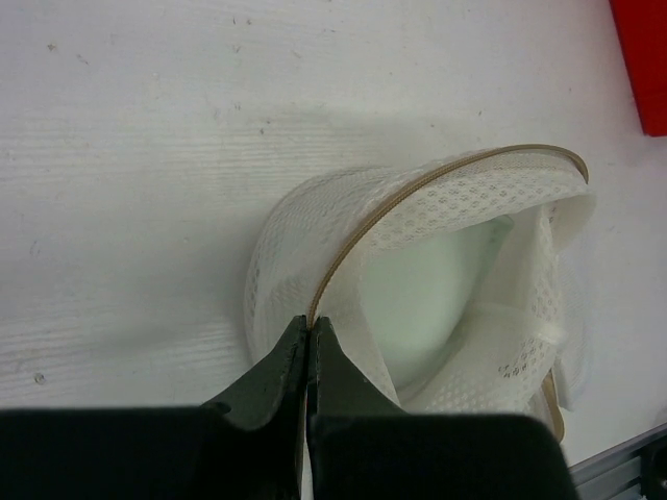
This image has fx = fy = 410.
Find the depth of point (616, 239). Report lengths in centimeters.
37.0
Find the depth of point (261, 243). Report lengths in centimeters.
21.8
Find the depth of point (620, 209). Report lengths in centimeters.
36.9
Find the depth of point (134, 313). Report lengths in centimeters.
20.6
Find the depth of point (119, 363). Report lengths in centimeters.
20.5
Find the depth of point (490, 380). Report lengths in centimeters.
21.4
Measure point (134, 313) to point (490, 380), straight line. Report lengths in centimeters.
18.8
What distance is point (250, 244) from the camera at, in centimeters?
22.9
